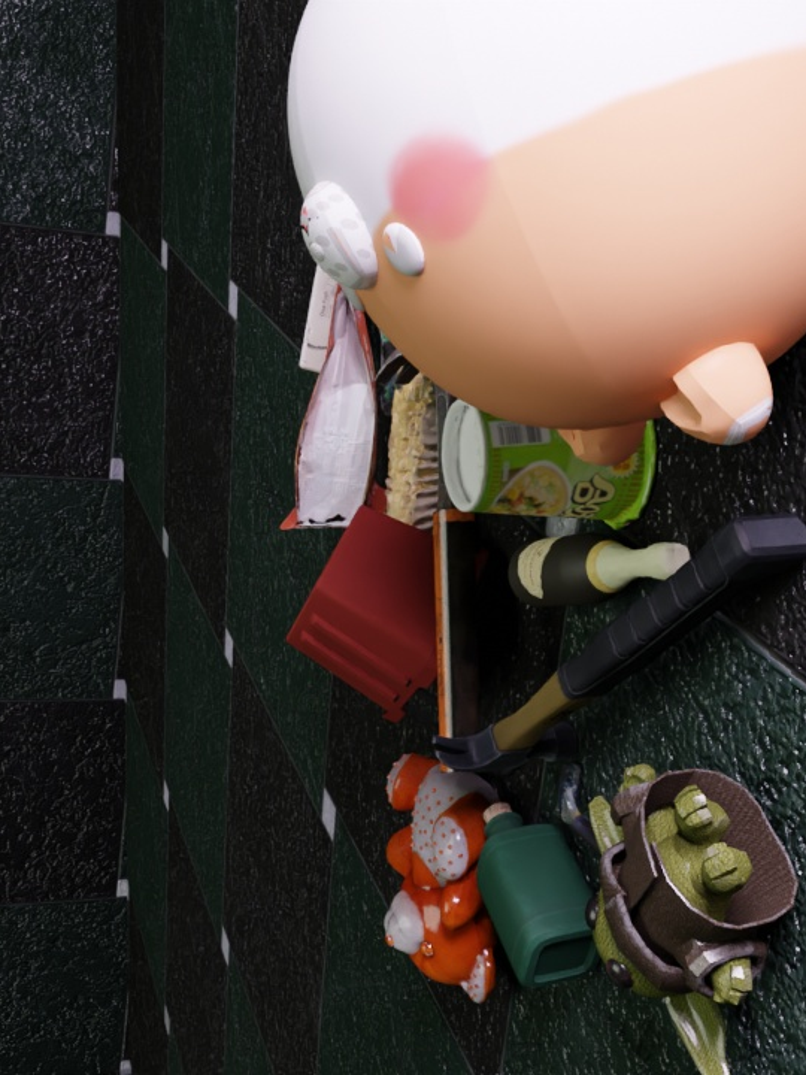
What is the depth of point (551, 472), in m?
0.792
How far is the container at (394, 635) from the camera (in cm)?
106.2
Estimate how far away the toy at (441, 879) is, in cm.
107.9
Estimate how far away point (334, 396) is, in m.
1.124
